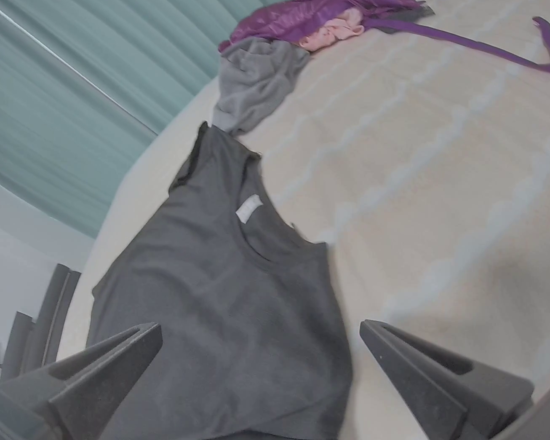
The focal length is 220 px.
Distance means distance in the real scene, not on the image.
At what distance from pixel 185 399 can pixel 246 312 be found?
4.30 inches

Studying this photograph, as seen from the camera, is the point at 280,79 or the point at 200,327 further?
the point at 280,79

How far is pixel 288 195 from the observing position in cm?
22.7

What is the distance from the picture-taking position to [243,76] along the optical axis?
0.323 meters

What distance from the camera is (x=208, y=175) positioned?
0.349 m

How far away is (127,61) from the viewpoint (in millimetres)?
1048

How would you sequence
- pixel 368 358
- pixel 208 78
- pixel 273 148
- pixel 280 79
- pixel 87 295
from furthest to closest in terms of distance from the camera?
pixel 208 78 > pixel 87 295 > pixel 280 79 > pixel 273 148 > pixel 368 358

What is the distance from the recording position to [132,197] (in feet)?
2.442

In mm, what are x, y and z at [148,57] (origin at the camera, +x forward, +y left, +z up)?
(1076, 812, 1081)

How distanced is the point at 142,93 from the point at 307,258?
5.576ft

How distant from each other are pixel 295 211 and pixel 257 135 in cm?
18.1

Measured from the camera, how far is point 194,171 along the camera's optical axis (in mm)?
392

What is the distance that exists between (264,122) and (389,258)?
0.291 meters

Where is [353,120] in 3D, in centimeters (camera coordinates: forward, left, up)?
(22.0, -8.7, 10.8)

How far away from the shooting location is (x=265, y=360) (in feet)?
0.470

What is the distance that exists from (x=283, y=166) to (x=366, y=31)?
331 millimetres

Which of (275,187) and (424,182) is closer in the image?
(424,182)

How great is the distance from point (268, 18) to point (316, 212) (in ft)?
1.383

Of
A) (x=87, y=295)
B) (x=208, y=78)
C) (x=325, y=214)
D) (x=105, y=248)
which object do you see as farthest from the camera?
(x=208, y=78)

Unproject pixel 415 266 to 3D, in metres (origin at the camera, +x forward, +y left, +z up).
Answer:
(0.124, -0.090, -0.029)

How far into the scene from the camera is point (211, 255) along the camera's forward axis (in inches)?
9.73

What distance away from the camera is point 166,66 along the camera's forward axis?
1.154m

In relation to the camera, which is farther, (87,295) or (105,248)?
(105,248)
